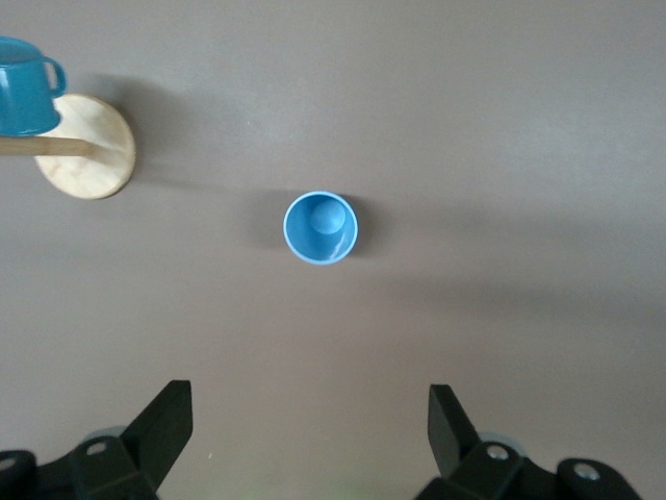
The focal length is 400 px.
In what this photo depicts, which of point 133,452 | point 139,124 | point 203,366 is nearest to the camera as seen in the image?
point 133,452

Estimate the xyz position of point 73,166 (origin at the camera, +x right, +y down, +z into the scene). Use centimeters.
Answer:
(-33.8, -11.4, 51.4)

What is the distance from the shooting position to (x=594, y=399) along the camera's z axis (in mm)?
569

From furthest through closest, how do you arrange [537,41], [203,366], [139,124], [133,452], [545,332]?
[203,366] > [545,332] > [139,124] > [537,41] > [133,452]

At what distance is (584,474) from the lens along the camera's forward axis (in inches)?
3.78

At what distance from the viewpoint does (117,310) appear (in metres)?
0.571

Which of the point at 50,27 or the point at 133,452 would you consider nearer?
the point at 133,452

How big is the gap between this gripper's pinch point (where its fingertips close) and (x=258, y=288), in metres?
0.402

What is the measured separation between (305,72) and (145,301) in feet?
1.239

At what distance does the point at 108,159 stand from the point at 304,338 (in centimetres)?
34.7

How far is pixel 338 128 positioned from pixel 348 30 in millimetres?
113

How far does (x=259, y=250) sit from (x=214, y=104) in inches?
7.58

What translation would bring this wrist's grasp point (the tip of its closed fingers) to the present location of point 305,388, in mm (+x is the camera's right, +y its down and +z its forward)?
(-34, 132, 421)

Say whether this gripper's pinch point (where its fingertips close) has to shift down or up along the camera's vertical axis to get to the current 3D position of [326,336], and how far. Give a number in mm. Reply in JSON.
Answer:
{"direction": "down", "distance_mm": 53}

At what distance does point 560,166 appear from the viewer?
50.0 cm

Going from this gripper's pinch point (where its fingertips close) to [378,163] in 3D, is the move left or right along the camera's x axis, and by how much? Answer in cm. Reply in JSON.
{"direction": "right", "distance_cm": 6.3}

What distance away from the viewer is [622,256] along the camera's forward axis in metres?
0.521

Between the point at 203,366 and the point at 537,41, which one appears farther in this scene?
the point at 203,366

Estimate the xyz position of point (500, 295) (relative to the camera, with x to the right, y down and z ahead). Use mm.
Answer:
(220, 55, 541)

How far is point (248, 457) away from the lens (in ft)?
2.030

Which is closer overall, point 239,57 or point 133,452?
point 133,452

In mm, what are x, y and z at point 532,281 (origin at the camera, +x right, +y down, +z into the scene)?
(261, 36, 534)

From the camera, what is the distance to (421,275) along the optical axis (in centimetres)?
53.9

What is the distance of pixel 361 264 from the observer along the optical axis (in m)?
0.539

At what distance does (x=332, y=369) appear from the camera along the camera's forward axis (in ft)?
1.891

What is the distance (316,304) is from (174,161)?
265 mm

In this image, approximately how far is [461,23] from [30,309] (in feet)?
2.276
